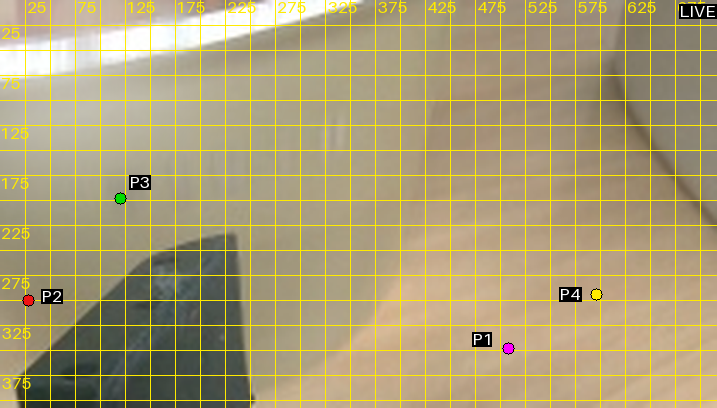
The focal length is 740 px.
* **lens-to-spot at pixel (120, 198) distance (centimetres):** 15.0
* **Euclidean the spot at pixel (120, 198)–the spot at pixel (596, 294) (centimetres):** 16.4
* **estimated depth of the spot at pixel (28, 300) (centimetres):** 18.4
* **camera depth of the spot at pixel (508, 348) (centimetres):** 23.2
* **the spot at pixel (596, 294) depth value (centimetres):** 24.7
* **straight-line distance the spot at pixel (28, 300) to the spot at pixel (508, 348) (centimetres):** 13.8
